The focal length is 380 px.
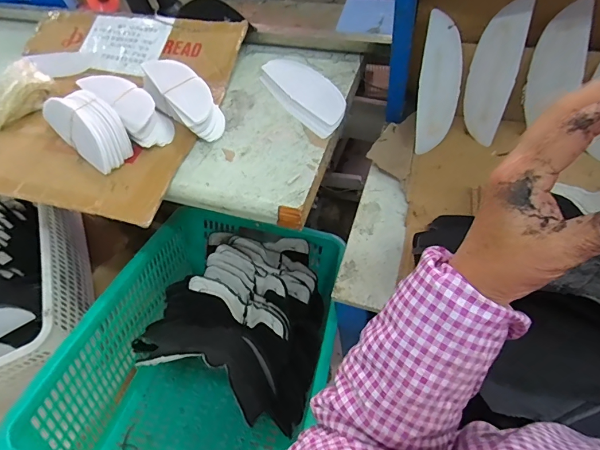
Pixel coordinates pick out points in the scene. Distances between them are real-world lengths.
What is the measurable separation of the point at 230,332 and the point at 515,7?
2.569 ft

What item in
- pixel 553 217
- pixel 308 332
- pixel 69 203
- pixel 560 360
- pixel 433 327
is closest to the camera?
pixel 553 217

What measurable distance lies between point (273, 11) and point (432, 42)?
1.477ft

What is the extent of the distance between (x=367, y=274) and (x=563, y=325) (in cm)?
25.4

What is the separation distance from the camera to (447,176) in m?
0.65

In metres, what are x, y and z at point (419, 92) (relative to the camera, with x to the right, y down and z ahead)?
(0.207, -0.229, 0.649)

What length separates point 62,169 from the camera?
689 mm

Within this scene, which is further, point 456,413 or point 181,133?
point 181,133

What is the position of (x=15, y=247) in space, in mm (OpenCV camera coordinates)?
(-653, 52, 880)

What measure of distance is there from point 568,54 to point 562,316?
40.9 cm

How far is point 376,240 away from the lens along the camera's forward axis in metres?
0.60

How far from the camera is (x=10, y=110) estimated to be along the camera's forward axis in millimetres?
757

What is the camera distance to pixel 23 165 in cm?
70.7

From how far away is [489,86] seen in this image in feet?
2.08

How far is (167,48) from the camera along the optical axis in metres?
0.82

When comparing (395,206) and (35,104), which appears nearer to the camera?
(395,206)

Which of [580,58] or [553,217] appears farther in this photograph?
[580,58]

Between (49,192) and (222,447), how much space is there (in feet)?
1.85

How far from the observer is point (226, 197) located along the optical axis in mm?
613

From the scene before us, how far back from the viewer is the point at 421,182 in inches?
24.94

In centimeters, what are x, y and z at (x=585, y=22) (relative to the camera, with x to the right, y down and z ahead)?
(41.5, -29.5, 54.0)

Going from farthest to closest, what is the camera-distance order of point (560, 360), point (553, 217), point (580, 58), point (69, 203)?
1. point (69, 203)
2. point (580, 58)
3. point (560, 360)
4. point (553, 217)

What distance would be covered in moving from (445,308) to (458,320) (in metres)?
0.01
